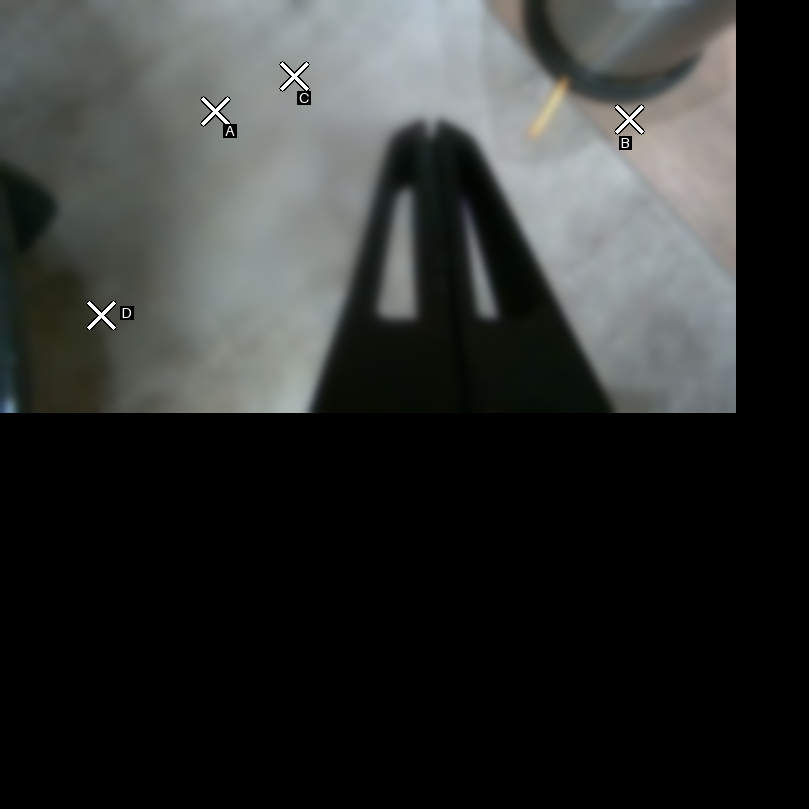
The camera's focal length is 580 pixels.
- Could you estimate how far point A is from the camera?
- The depth is 73.2 centimetres.
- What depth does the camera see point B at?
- Roughly 71.8 centimetres from the viewpoint.
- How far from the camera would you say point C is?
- Close to 73.5 centimetres.
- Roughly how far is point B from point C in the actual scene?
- 43.1 centimetres
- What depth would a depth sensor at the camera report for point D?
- Maybe 70.0 centimetres.
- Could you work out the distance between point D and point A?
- Roughly 28.2 centimetres in a straight line.
